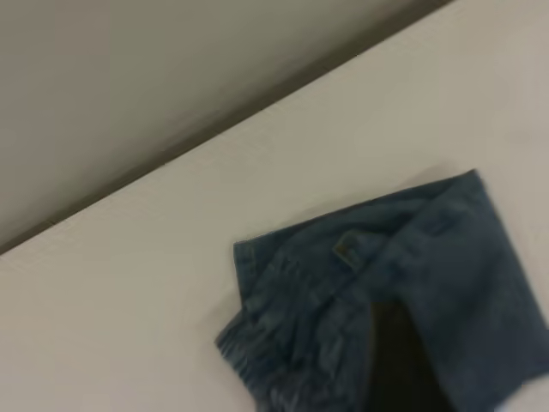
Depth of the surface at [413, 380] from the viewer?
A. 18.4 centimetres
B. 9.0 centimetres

B

